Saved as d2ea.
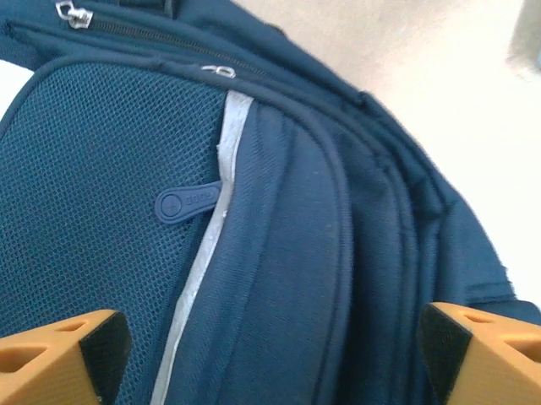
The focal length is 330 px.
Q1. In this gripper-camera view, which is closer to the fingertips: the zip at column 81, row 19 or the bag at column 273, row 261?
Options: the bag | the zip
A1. the bag

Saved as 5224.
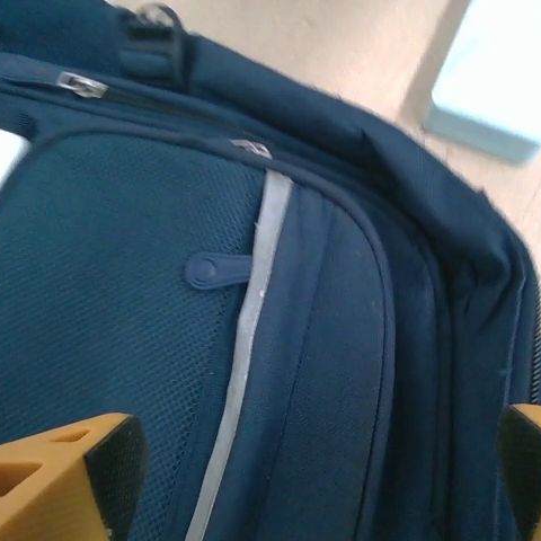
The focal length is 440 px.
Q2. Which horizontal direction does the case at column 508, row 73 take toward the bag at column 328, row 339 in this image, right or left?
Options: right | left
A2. left

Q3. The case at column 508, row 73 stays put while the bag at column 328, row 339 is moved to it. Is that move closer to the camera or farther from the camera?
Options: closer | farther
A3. farther

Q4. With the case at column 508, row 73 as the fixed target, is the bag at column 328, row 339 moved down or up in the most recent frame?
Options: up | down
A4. up

